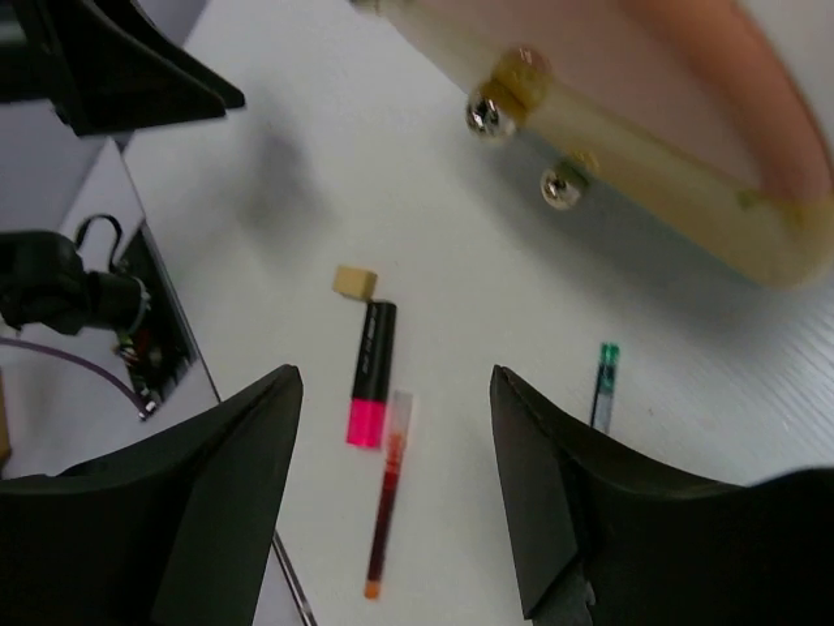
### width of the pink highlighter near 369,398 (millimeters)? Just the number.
25

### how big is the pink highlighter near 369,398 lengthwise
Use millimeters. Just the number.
104

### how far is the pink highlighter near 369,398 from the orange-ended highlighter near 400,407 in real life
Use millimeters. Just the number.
23

